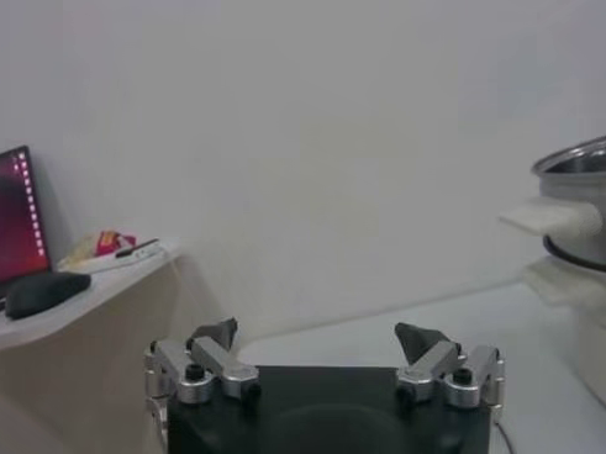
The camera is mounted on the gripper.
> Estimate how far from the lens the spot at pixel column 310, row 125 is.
649 mm
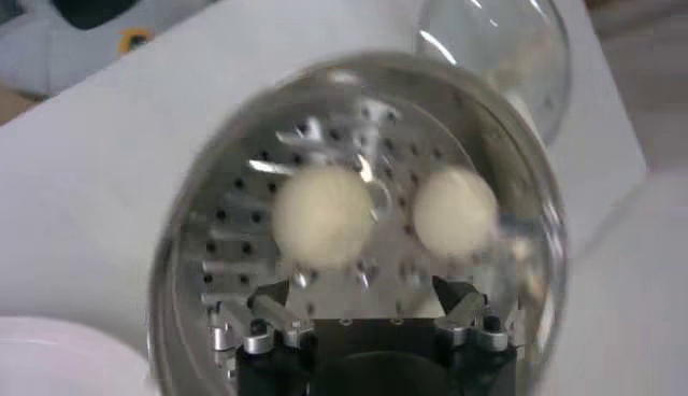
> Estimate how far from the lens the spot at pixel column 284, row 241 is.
247 mm
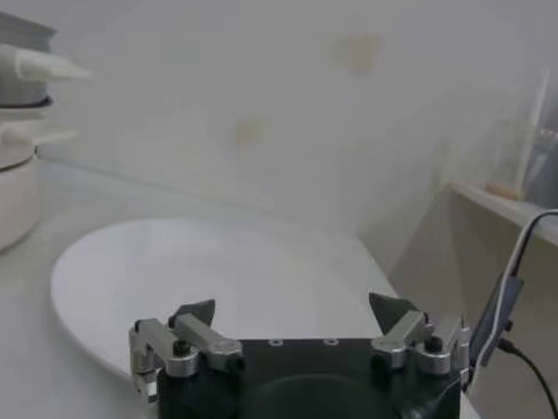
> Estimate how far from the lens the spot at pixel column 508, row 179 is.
678 mm
